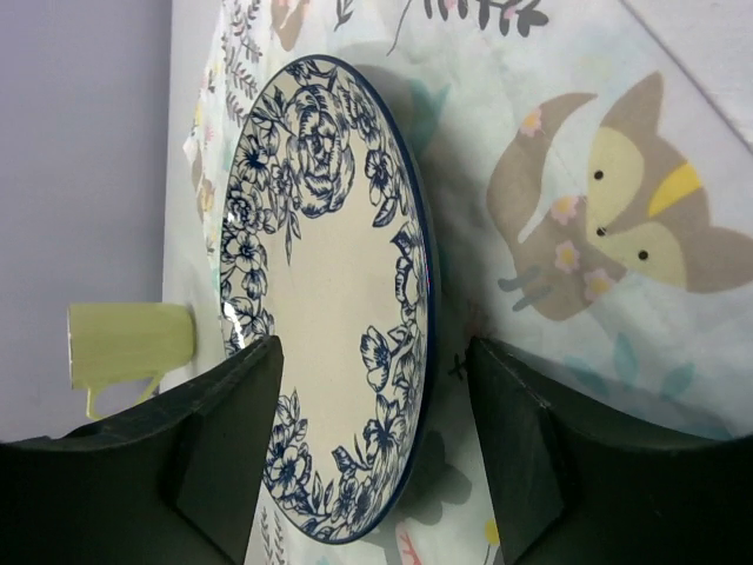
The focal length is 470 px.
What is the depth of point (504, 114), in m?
0.134
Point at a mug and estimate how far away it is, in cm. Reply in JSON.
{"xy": [121, 341], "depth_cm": 43.3}
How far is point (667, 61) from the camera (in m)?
0.098
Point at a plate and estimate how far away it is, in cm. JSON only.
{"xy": [327, 264], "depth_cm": 21.7}
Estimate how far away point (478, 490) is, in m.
0.147
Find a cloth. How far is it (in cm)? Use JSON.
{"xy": [584, 173], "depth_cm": 11.5}
